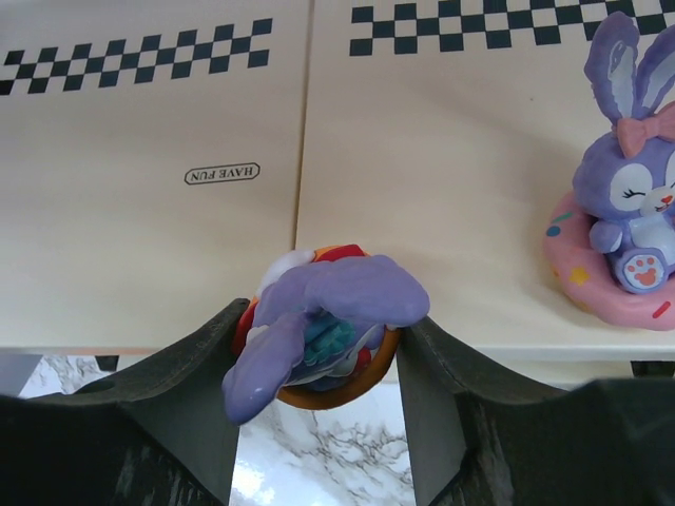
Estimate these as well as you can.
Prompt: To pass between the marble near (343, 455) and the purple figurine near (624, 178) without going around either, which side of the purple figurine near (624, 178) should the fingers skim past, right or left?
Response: Left

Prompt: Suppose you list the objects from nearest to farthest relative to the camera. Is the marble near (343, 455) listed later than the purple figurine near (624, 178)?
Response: Yes

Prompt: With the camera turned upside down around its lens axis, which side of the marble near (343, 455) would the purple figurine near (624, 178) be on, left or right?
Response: Left

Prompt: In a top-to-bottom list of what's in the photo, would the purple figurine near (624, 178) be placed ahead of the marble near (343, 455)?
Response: Yes

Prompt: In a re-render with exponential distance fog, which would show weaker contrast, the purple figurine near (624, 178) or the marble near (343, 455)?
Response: The marble

